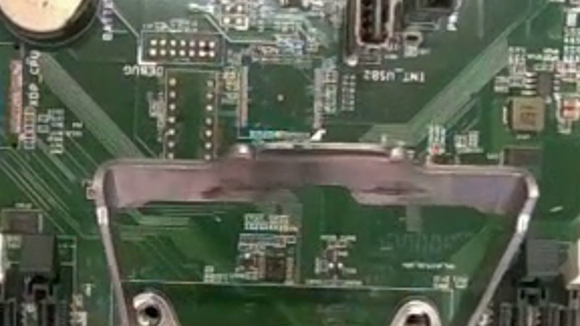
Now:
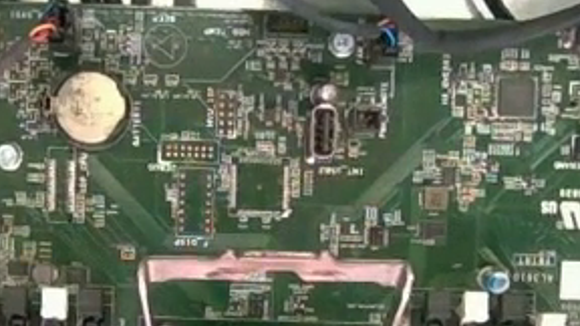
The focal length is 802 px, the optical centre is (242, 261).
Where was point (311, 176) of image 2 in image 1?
[352, 82]
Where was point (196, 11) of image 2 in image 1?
out of view
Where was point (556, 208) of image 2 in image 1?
out of view
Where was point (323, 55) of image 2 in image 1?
out of view
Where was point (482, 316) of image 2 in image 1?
out of view
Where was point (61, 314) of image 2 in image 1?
out of view
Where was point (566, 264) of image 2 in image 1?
out of view
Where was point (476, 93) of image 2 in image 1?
out of view
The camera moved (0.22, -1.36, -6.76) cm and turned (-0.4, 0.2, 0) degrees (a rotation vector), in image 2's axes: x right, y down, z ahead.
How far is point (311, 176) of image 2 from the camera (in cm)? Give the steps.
Same point in image 1: (352, 82)
Lens distortion: small
With the camera's turn undone = (352, 82) rotated by (0.4, -0.2, 0) degrees = (349, 76)
Disparity in y = 76 − 176 = -100 px
Pixels from centre = 76 − 261 = -185 px
Depth = (focal length × move down − pixels from centre × move ahead) ÷ disparity = (802 × (-1.36) − (-185) × (-6.76)) ÷ (-100) = (-1090.72 − 1250.6) ÷ (-100) = -2341.32 ÷ (-100) = 23.4 cm
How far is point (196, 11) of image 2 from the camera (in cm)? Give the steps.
Same point in image 1: out of view, so can't triangulate
Estimated depth ≈ 23.1 cm
